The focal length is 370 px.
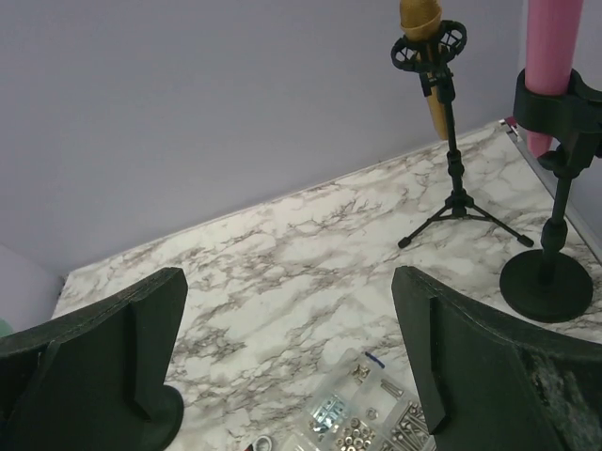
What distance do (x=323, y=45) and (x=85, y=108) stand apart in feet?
1.432

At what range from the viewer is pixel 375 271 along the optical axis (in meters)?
0.637

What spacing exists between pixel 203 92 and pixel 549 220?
1.844ft

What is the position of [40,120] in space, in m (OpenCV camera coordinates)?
(-0.481, -0.196, 0.668)

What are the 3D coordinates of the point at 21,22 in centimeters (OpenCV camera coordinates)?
(-42.1, -30.7, 54.6)

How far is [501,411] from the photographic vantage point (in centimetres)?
6.9

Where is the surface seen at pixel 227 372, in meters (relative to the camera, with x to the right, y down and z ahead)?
(-0.131, 0.248, 0.629)

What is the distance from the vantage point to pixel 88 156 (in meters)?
0.734

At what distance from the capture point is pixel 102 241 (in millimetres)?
926

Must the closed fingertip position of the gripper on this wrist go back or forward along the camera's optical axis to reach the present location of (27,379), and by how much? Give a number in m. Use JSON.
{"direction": "back", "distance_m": 0.085}

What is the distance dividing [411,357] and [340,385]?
45.4 cm

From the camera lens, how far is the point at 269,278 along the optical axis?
715mm

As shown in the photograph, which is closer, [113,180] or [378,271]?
[378,271]

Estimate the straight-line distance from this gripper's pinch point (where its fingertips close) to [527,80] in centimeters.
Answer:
29.4

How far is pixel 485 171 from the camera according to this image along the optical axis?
26.38 inches

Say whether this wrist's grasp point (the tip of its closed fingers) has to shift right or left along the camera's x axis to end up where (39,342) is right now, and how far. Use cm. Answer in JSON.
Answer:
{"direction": "left", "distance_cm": 4.8}

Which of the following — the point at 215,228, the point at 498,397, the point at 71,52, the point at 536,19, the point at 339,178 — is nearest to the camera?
the point at 498,397

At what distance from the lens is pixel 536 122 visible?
322 millimetres

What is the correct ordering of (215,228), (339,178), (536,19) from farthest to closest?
(215,228), (339,178), (536,19)

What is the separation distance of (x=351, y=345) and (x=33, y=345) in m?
0.543

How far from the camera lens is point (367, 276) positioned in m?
0.636

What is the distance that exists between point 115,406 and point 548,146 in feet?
1.324

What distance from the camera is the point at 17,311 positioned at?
879 millimetres

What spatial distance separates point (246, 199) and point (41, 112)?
418mm

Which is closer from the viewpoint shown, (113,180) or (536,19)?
(536,19)

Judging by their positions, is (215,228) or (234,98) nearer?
(234,98)

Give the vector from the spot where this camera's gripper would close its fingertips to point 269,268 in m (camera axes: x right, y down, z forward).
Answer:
(-0.061, 0.061, 0.581)
